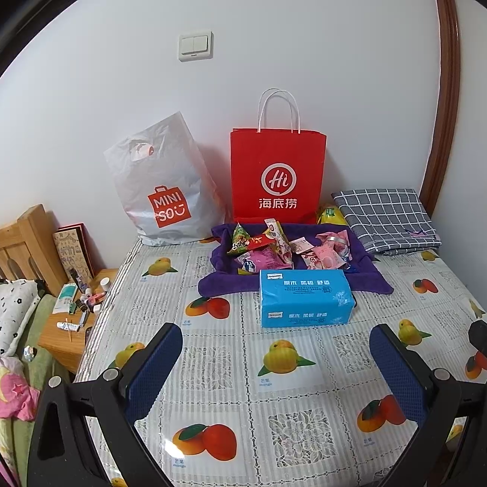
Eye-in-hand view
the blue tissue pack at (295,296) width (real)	98 millimeters
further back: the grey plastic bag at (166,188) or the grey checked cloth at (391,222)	the grey checked cloth
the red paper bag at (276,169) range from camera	516 millimeters
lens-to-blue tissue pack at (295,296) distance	360 millimeters
